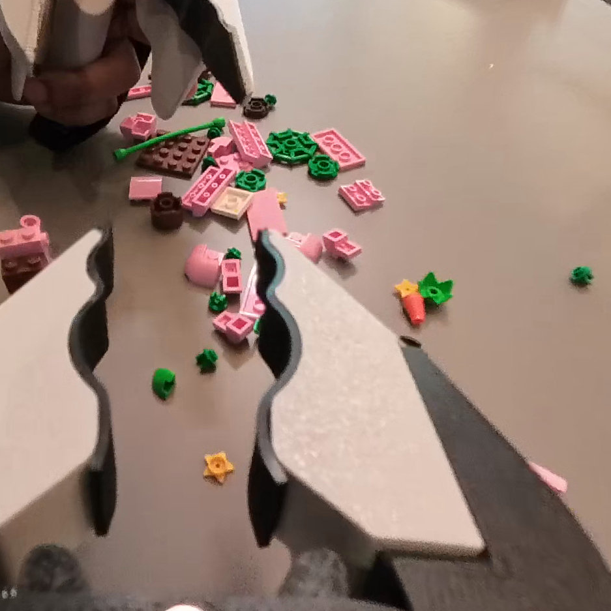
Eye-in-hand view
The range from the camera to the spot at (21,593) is 59 mm.
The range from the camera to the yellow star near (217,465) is 179 mm.
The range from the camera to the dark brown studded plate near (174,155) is 270 mm.
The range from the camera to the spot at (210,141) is 285 mm.
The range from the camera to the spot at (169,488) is 172 mm.
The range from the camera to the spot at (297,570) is 62 mm.
